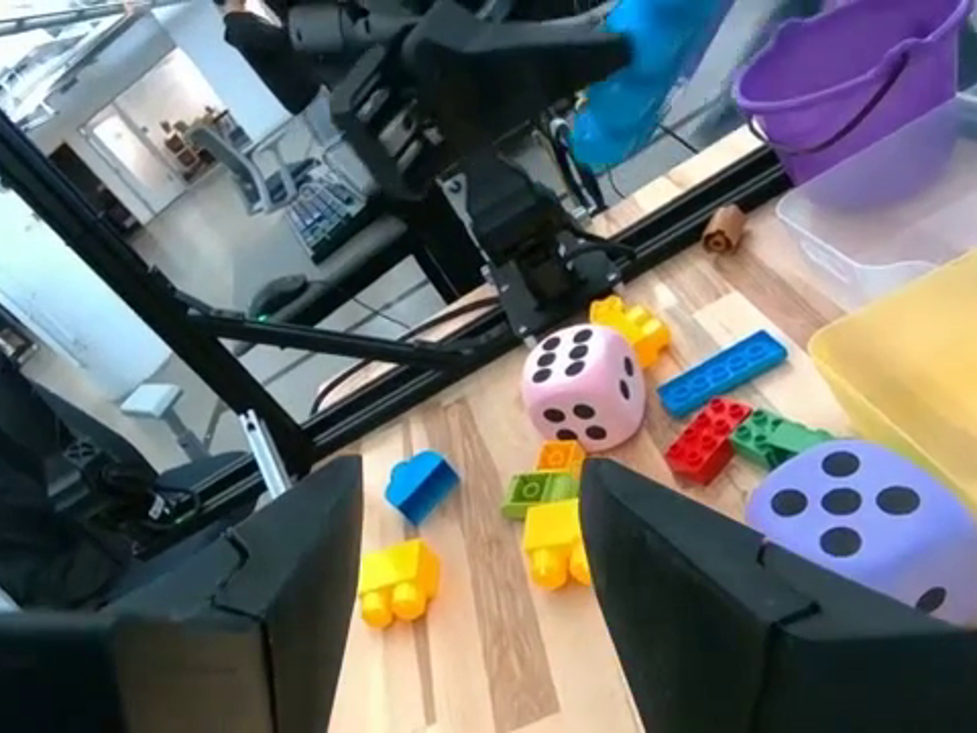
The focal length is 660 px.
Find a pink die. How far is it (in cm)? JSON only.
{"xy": [585, 387], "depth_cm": 50.8}
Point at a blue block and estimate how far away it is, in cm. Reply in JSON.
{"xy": [758, 353], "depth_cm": 51.3}
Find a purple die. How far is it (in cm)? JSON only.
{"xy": [851, 508], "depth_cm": 31.9}
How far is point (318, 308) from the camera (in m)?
1.083
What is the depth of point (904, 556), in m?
0.293
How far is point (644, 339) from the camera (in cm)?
58.9
